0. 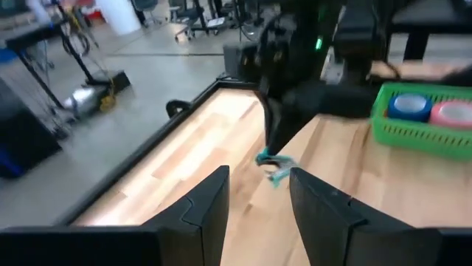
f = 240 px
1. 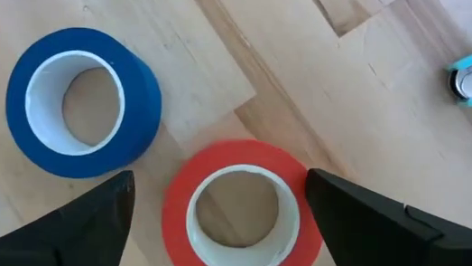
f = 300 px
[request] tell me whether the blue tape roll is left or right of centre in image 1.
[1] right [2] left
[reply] [2] left
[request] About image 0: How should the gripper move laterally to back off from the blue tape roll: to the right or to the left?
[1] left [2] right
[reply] [1] left
